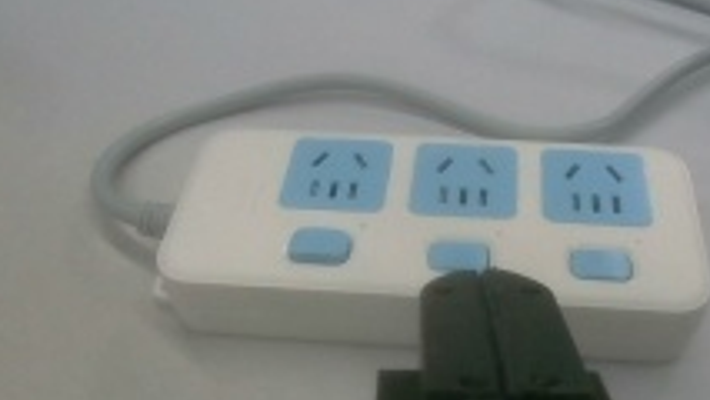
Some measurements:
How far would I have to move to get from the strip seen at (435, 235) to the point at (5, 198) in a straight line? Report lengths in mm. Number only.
175
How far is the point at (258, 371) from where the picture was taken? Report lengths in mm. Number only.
226
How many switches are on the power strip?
Three switches
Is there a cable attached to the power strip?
Yes, a cable comes out of its left end.
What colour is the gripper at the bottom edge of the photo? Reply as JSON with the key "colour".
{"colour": "black"}
